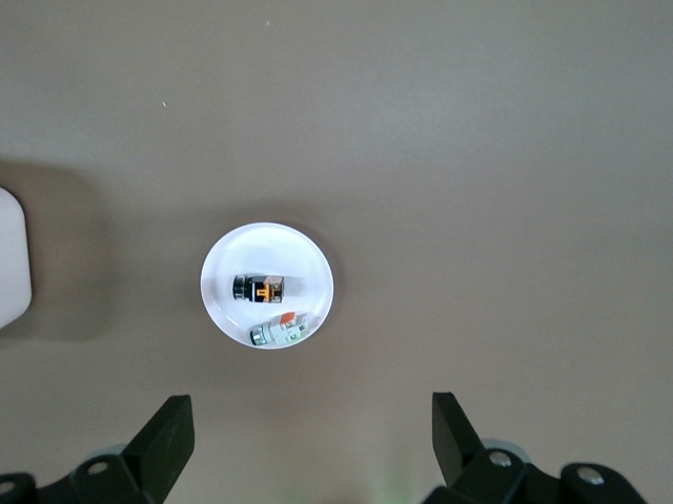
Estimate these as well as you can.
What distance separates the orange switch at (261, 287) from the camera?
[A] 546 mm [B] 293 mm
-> A
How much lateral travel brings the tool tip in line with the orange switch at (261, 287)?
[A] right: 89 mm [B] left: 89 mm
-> B
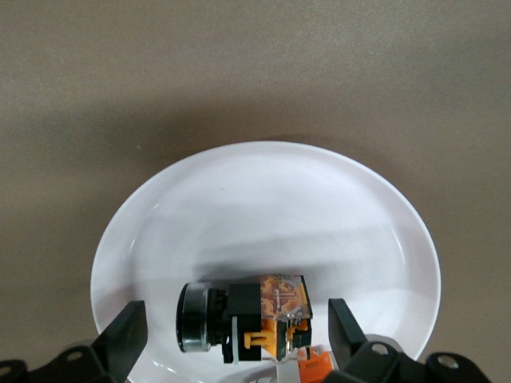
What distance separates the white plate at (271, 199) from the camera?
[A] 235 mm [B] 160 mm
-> B
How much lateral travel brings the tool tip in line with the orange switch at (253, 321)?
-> right: 9 mm
